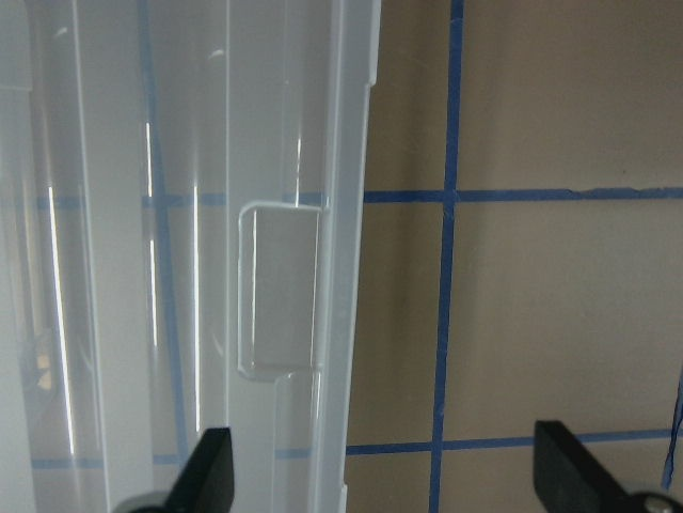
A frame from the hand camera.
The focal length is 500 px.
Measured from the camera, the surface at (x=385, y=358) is 44.9 cm away.
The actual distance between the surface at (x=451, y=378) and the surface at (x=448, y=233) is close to 13.7 cm.
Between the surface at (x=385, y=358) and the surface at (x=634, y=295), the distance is 23.3 cm.
